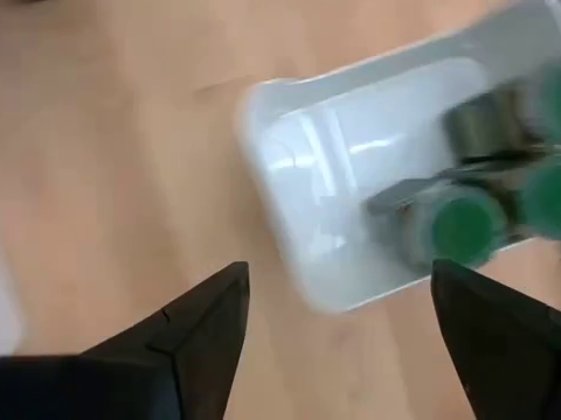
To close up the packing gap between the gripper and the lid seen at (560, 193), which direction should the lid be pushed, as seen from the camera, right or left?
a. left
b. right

a.

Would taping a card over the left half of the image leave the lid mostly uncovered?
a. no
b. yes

b.

